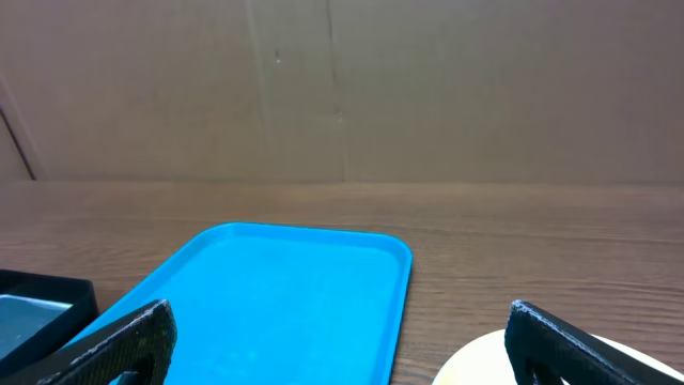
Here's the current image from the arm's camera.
What's the z-distance of the spot at pixel <539, 157> from the camera? [centimetres] Format: JSON
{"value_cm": 54.6}
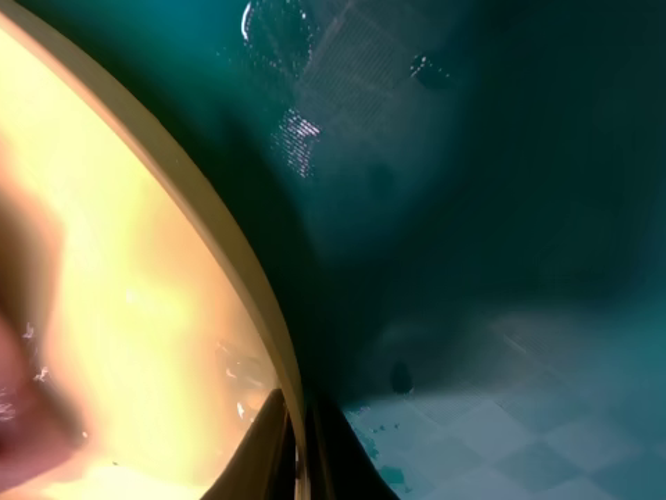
What's the z-distance of the spot at pixel <58, 284> from the camera? [centimetres] Format: JSON
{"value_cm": 9.6}
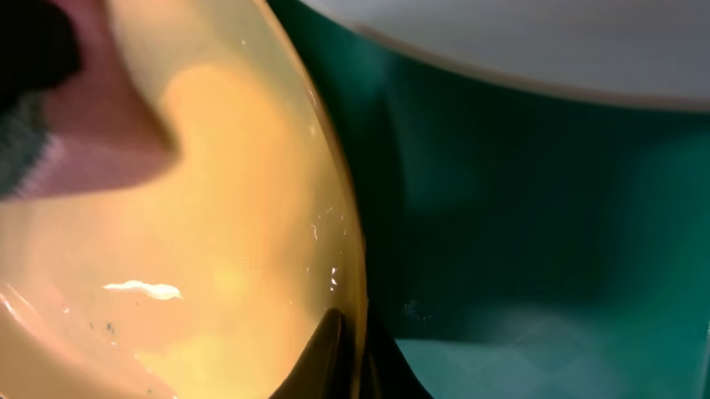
What's the z-distance of the spot at pixel <642, 120> from the camera? [centimetres] Format: JSON
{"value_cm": 6.6}
